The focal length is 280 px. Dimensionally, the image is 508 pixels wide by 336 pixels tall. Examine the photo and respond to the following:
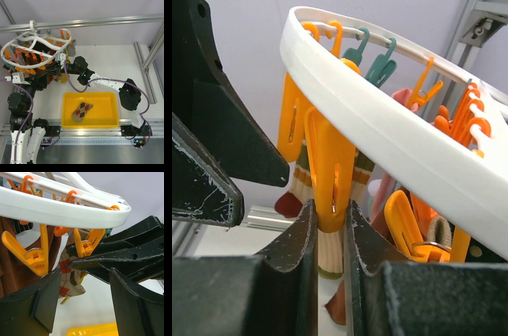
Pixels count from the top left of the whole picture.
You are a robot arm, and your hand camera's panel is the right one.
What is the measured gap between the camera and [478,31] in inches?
14.23

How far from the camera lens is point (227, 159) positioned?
157 millimetres

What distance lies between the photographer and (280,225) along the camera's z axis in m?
0.57

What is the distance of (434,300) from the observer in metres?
0.03

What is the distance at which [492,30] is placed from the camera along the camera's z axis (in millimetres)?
352

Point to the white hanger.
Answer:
(397, 133)

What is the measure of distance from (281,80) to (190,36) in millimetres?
320

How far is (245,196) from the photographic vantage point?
580 millimetres

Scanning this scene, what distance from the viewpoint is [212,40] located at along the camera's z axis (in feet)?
0.52

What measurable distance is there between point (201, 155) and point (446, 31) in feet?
1.42

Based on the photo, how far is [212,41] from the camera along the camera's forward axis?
0.16 meters

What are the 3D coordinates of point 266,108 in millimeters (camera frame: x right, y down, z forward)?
(-128, -105, 482)

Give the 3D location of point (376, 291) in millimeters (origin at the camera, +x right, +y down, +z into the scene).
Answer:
(6, 19, 41)

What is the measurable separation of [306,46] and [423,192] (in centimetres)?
6.8

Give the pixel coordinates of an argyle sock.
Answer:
[330, 255]

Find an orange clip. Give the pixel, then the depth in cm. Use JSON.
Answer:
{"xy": [330, 168], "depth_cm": 11.3}

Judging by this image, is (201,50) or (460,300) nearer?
(460,300)

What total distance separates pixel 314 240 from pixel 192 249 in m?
0.49

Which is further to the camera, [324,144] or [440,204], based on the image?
[324,144]
